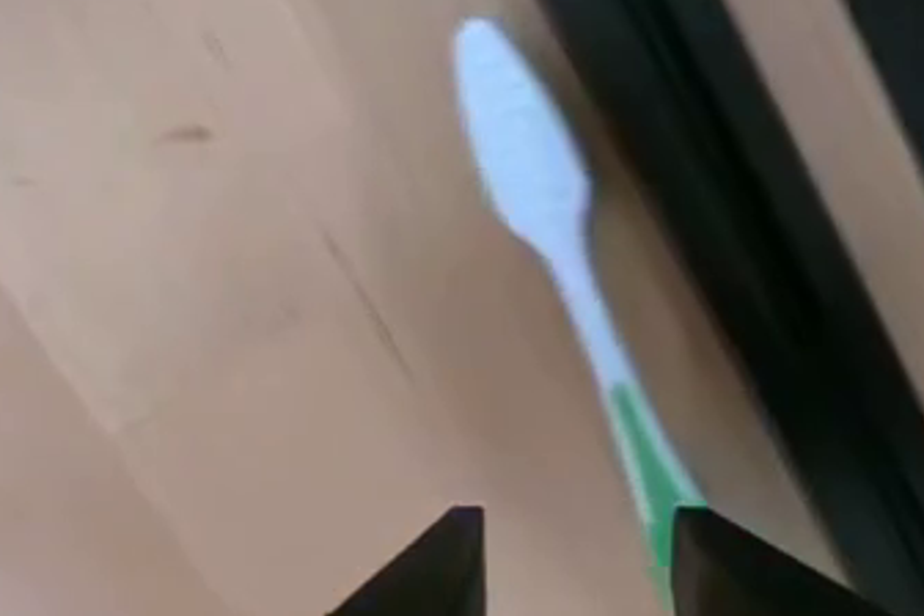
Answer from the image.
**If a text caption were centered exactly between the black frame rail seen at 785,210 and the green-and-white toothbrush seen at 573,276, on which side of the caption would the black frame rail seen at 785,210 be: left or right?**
right

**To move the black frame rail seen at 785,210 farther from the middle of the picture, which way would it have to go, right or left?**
right

